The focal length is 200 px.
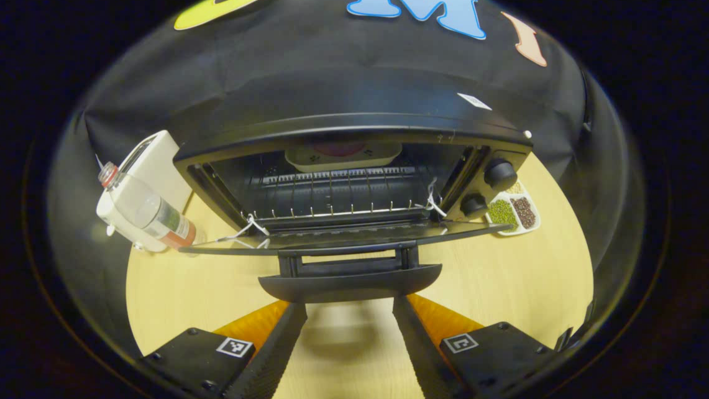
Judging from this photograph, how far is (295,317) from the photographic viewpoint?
0.349ft

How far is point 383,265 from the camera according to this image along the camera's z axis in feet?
0.327

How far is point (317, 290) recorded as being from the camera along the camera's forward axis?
9.3 cm

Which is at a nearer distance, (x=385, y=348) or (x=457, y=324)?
(x=457, y=324)

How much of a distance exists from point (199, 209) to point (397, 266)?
0.342 metres

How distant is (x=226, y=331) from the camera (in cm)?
6.7

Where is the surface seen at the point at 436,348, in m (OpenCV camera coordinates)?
(0.040, 0.077, 0.060)

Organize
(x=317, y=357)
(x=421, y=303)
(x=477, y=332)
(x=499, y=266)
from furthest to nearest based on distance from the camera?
1. (x=499, y=266)
2. (x=317, y=357)
3. (x=421, y=303)
4. (x=477, y=332)

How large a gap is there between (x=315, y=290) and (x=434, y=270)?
6.5 centimetres

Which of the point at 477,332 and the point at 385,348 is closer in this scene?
the point at 477,332

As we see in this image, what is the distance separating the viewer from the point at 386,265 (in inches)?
3.94

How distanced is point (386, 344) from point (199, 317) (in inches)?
9.96

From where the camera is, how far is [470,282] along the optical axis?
8.01 inches

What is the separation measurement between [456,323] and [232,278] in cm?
25.9

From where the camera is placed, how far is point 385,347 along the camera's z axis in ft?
0.529

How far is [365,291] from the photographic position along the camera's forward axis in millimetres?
95

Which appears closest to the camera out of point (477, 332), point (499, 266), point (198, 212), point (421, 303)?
point (477, 332)

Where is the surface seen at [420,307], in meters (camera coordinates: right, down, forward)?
(0.045, 0.079, 0.106)

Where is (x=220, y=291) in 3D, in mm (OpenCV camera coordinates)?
(-180, 138, 194)

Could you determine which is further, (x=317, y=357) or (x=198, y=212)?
(x=198, y=212)

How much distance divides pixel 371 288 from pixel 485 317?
0.216 m

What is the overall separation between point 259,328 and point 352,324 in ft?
0.444

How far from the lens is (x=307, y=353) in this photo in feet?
0.501
